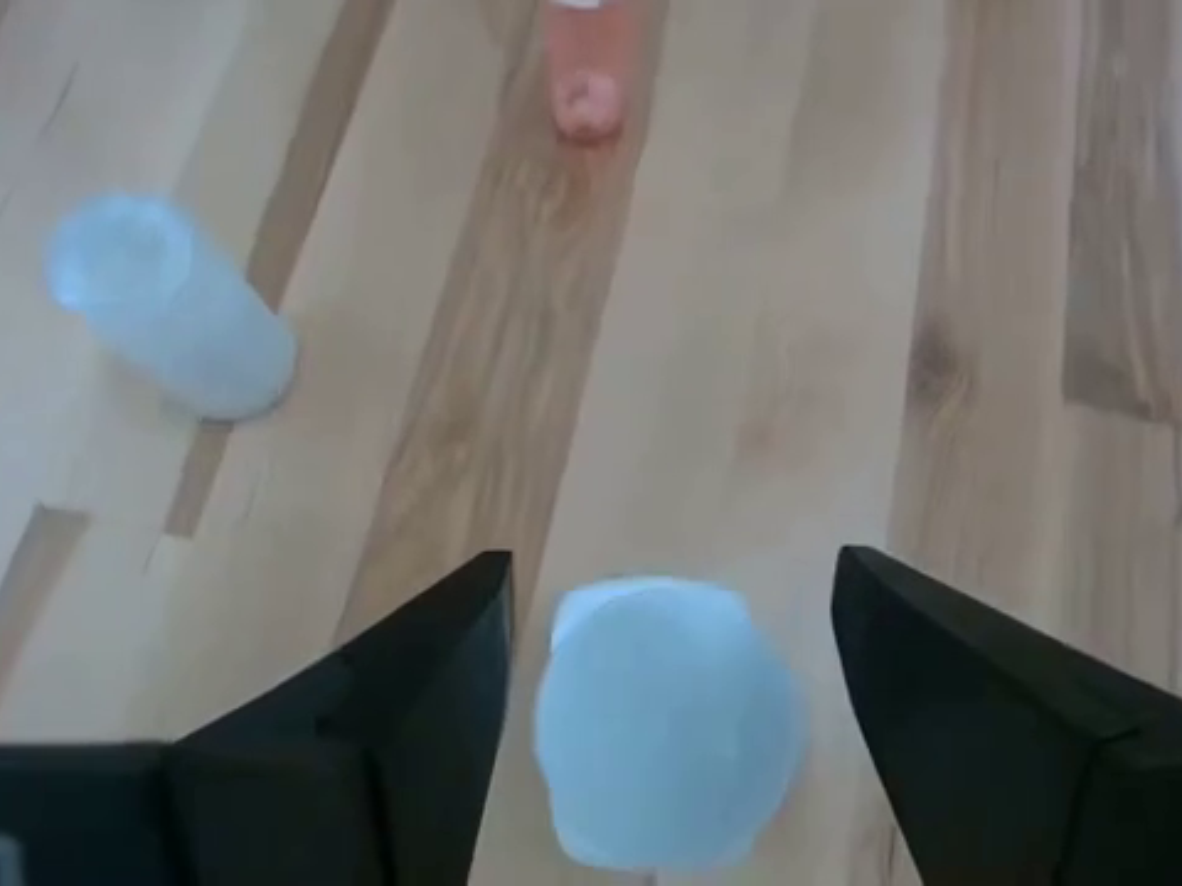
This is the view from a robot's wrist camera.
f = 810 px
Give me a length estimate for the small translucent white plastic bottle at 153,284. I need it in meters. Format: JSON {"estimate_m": 0.065}
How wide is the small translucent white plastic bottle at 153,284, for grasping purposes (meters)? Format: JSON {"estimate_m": 0.032}
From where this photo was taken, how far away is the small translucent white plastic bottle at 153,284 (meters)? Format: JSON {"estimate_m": 0.163}
